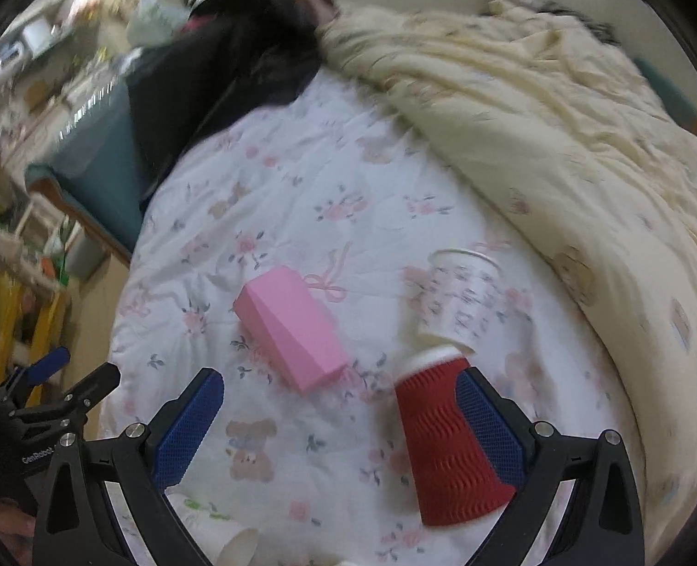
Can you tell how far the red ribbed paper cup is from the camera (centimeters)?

The red ribbed paper cup is at a depth of 15.5 centimetres.

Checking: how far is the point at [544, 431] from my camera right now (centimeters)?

From the lens, the point at [544, 431] is about 6.2 centimetres away.

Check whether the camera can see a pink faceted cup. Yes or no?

Yes.

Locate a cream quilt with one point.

[557, 136]

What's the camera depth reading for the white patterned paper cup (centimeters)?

The range from the camera to the white patterned paper cup is 20.3 centimetres.

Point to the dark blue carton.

The camera can't see the dark blue carton from here.

